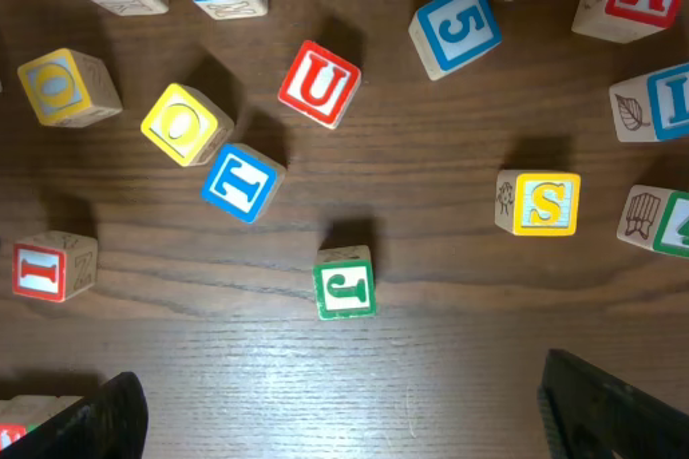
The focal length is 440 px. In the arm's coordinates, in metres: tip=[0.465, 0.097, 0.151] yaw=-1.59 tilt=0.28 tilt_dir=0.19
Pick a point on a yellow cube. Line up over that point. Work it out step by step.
Yellow cube: at (72, 95)
Going straight down, the gripper lands at: (344, 268)
Offset right in the image: about -0.134 m
Offset up in the image: about 0.084 m
Image right, in the arm's axes = (cos(yaw), sin(yaw)) = (cos(-1.59), sin(-1.59)) = (-0.019, -1.000)
Image up, in the arm's axes = (-sin(yaw), cos(yaw)) = (1.000, -0.019)
Move = offset right * image right + offset up * image up = -0.134 * (-0.019, -1.000) + 0.084 * (1.000, -0.019) = (0.087, 0.132) m
New position = tip + move = (0.465, 0.097) + (0.087, 0.132) = (0.552, 0.229) m
Distance to move = sqrt(0.087^2 + 0.132^2) = 0.158 m
Lined up before the move (within 0.02 m)? 0.158 >= 0.02, so no
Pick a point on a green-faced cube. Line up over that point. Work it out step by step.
Green-faced cube: at (343, 274)
Going straight down, the gripper lands at: (344, 268)
Offset right in the image: about -0.001 m
Offset up in the image: about -0.004 m
Image right, in the arm's axes = (cos(yaw), sin(yaw)) = (cos(-1.59), sin(-1.59)) = (-0.019, -1.000)
Image up, in the arm's axes = (-sin(yaw), cos(yaw)) = (1.000, -0.019)
Move = offset right * image right + offset up * image up = -0.001 * (-0.019, -1.000) + (-0.004) * (1.000, -0.019) = (-0.004, 0.001) m
New position = tip + move = (0.465, 0.097) + (-0.004, 0.001) = (0.461, 0.098) m
Distance to move = sqrt((-0.004)^2 + 0.001^2) = 0.004 m
Lined up before the move (within 0.02 m)? 0.004 < 0.02, so yes
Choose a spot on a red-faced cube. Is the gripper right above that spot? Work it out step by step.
Red-faced cube: at (323, 80)
Going straight down, the gripper lands at: (344, 268)
Offset right in the image: about -0.012 m
Offset up in the image: about 0.090 m
Image right, in the arm's axes = (cos(yaw), sin(yaw)) = (cos(-1.59), sin(-1.59)) = (-0.019, -1.000)
Image up, in the arm's axes = (-sin(yaw), cos(yaw)) = (1.000, -0.019)
Move = offset right * image right + offset up * image up = -0.012 * (-0.019, -1.000) + 0.090 * (1.000, -0.019) = (0.090, 0.010) m
New position = tip + move = (0.465, 0.097) + (0.090, 0.010) = (0.555, 0.107) m
Distance to move = sqrt(0.090^2 + 0.010^2) = 0.091 m
Lined up (within 0.02 m)? 0.091 >= 0.02, so no
